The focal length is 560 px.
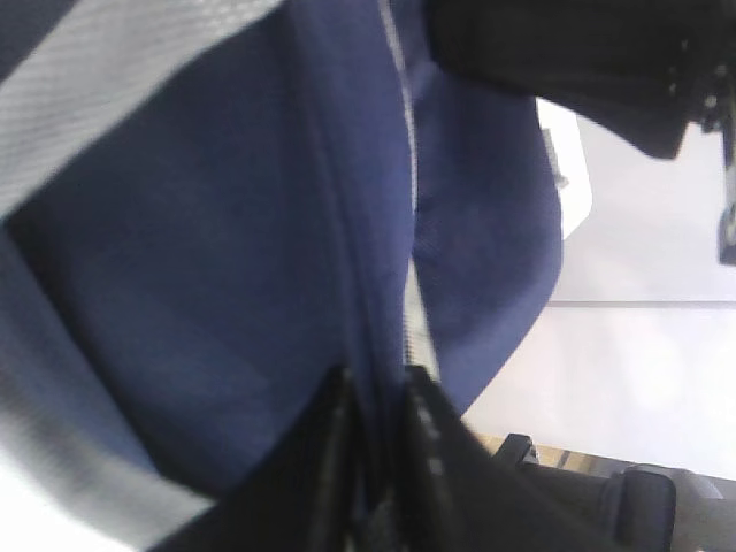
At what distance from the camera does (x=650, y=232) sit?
3.014ft

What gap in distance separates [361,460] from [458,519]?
0.035 metres

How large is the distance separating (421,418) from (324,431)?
1.6 centimetres

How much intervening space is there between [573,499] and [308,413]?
531 mm

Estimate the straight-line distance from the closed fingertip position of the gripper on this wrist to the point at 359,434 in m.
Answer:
0.022

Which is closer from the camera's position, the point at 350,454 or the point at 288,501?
the point at 288,501

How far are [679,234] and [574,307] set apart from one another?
217 mm

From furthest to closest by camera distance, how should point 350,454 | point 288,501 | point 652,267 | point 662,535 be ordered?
point 652,267
point 662,535
point 350,454
point 288,501

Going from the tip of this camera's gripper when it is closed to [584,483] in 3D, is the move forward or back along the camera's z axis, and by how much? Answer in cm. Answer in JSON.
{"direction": "forward", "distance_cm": 43.0}

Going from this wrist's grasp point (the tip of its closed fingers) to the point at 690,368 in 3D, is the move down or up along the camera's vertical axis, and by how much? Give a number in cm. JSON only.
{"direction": "down", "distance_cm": 15.4}

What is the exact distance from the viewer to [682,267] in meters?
0.911

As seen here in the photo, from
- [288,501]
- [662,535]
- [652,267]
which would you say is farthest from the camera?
[652,267]

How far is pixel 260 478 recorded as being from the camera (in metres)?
0.077

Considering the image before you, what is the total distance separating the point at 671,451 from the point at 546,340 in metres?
0.275

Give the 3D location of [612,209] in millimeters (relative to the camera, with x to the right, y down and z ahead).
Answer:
(399, -77, 931)

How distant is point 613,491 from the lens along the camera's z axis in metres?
0.534

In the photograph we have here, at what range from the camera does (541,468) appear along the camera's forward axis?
58.1 cm

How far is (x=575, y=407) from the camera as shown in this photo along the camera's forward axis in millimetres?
1097

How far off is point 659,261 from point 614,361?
0.203m

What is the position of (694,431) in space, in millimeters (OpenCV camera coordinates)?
(553, 297, 971)

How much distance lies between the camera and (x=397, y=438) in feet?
0.326

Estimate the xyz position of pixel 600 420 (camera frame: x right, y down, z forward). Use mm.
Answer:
(435, 306, 1069)

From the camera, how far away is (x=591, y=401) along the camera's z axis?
1.071 m

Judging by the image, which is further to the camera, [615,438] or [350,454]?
[615,438]

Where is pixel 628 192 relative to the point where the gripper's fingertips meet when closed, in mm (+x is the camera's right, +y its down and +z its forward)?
(411, -134, 785)

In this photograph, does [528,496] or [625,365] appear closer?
[528,496]

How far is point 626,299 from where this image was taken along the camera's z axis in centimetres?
98.5
